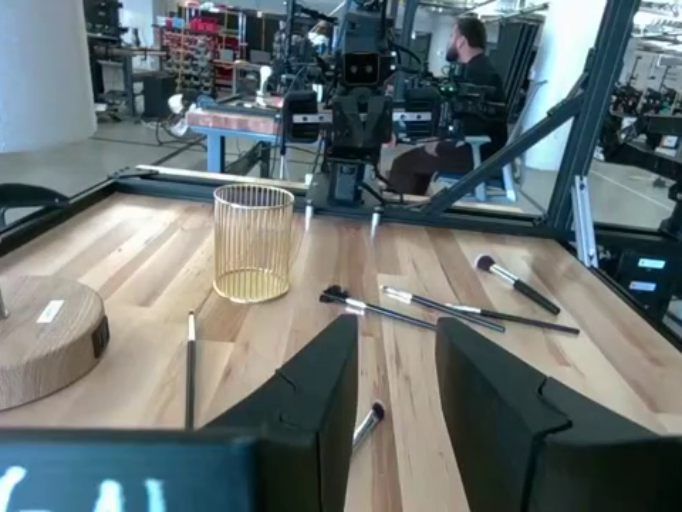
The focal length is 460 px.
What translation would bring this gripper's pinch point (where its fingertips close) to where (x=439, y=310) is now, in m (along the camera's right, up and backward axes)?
(0.092, -0.039, -0.385)

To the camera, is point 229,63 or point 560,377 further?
point 229,63

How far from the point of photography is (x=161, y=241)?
1.932 ft

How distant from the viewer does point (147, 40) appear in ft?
15.569

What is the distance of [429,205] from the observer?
2.507 ft

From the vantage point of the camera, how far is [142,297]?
0.460 meters

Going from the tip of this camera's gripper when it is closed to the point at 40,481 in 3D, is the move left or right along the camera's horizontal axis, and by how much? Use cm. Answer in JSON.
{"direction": "left", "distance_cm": 3.8}

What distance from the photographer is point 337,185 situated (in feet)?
2.438

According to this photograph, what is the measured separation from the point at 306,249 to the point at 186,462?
58.1 centimetres

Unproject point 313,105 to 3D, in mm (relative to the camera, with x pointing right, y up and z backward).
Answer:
(-33, 183, -566)

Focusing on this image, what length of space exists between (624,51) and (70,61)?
712 millimetres

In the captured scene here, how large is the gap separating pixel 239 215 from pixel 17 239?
0.948 feet

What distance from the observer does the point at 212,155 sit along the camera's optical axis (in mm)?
1710

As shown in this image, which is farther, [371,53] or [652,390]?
[371,53]

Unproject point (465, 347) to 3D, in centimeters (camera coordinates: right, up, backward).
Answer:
(2.4, -1.7, -8.6)

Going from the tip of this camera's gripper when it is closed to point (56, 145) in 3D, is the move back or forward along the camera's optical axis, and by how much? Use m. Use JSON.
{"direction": "forward", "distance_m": 0.169}

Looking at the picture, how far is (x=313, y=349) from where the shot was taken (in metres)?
0.084

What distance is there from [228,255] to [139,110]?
5.166 m

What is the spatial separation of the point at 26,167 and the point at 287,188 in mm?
3355

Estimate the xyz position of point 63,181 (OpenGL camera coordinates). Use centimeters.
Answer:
(-185.0, 49.7, -314.9)

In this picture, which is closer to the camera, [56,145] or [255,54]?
[56,145]

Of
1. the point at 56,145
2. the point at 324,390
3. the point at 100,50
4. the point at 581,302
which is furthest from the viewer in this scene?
the point at 100,50

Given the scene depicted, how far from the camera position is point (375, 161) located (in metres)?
0.734

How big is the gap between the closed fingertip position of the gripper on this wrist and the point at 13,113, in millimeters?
259

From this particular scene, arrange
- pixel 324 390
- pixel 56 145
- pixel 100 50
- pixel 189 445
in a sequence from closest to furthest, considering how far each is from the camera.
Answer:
pixel 189 445, pixel 324 390, pixel 56 145, pixel 100 50

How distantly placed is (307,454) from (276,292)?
0.440m

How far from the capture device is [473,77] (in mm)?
1920
